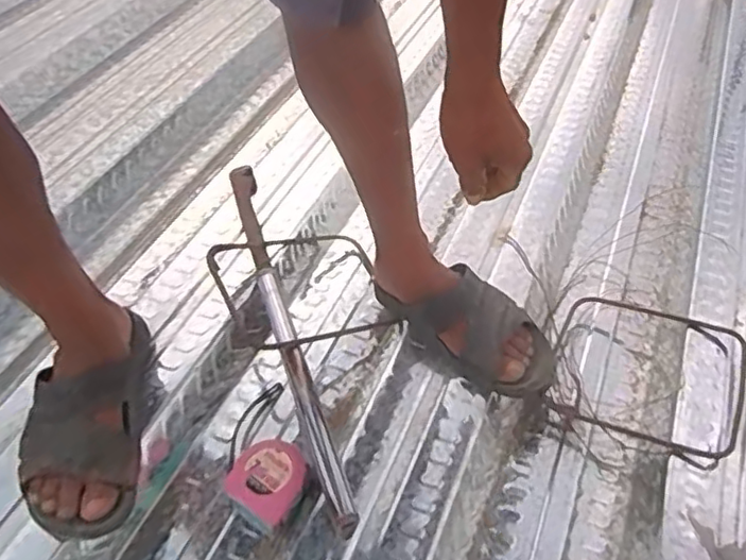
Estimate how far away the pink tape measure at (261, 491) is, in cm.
70.0
